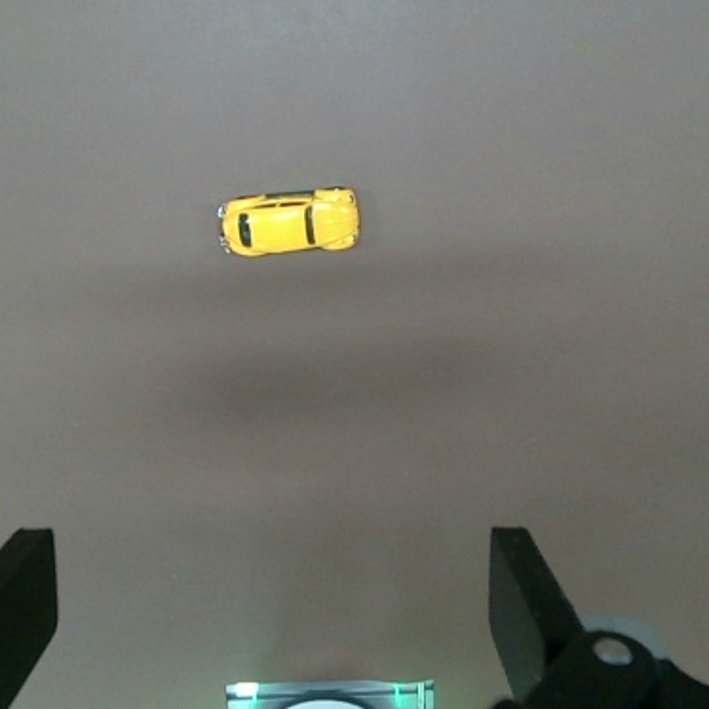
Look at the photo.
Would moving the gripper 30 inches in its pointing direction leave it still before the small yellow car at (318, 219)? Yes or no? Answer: No.
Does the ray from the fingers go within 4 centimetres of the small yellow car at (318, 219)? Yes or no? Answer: No.
